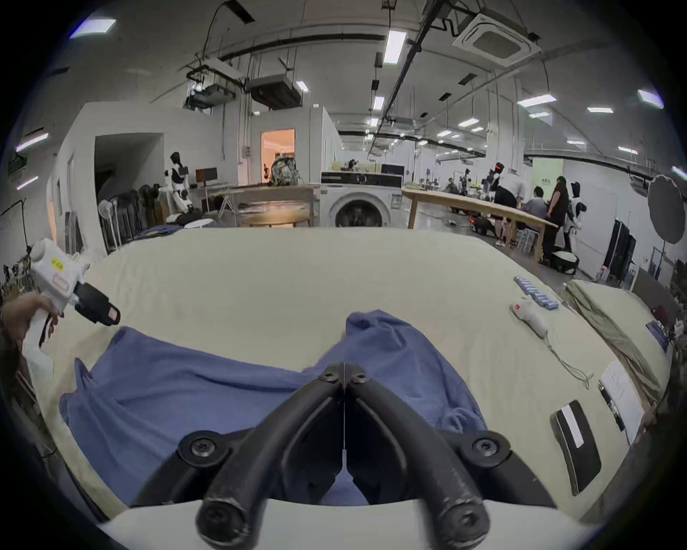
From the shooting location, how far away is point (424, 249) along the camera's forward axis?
739 mm

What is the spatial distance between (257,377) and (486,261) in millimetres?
824

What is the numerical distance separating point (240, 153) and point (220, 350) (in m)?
6.65

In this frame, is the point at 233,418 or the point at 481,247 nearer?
the point at 233,418

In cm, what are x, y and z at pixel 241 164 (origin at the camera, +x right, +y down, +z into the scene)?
(-309.0, -335.8, 511.1)

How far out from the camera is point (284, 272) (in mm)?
532

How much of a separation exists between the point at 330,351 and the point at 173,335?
310mm

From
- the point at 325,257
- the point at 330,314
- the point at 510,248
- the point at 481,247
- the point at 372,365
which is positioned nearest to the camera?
the point at 372,365

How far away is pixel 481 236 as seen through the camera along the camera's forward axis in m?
3.45

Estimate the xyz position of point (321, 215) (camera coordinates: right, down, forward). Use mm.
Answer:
(-166, -442, 1473)

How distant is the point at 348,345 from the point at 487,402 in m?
0.23

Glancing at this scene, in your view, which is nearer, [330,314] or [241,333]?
[241,333]

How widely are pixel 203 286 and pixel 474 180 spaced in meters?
7.35

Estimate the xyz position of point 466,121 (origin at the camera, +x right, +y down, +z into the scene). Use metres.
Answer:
(4.385, -5.459, 4.967)

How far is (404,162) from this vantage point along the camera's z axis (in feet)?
23.12

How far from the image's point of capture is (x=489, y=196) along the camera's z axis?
329.6 cm

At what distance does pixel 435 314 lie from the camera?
0.39 metres

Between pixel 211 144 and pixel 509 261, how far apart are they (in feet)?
22.99

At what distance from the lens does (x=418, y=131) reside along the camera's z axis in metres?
6.59

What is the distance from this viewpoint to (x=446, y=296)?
446 mm

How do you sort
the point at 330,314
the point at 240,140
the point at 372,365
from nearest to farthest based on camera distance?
the point at 372,365 < the point at 330,314 < the point at 240,140

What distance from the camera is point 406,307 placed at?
16.10 inches

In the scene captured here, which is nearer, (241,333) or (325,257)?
(241,333)
